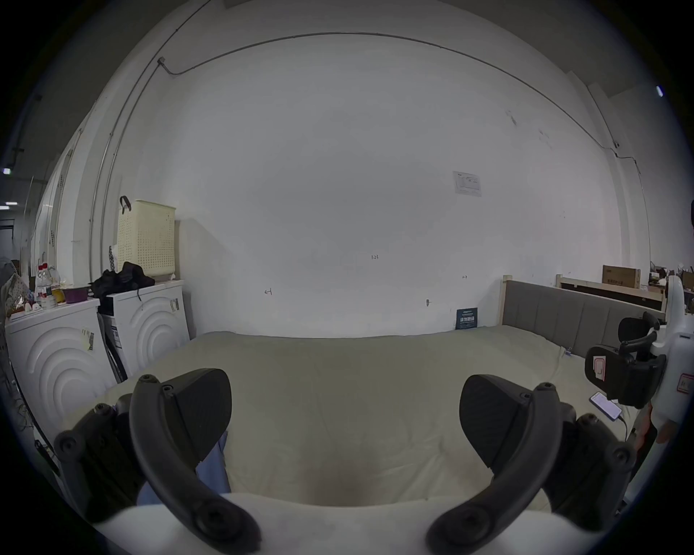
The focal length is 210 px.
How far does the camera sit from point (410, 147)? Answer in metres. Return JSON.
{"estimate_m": 1.121}
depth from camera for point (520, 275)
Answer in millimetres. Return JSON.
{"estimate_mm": 1221}
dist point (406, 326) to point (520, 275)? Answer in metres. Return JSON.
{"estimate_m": 1.024}
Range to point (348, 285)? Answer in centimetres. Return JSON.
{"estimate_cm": 119.2}
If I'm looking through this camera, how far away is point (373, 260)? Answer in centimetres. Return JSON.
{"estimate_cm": 118.3}
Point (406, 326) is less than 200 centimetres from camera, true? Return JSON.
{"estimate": true}
